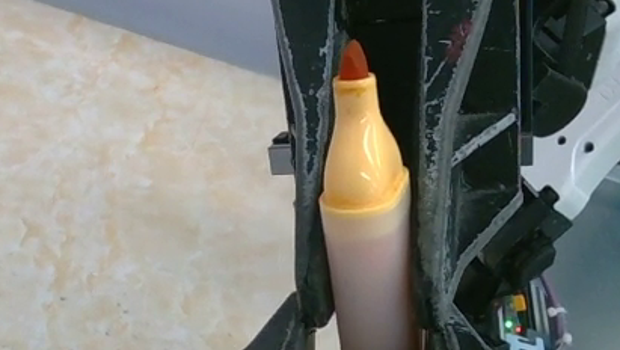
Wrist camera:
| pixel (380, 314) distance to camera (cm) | 12.0 |
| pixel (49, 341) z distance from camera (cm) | 44.3 |
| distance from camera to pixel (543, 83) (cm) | 28.0 |
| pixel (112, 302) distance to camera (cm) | 47.8 |
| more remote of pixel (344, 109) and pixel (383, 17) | pixel (383, 17) |
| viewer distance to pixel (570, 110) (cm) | 30.2 |
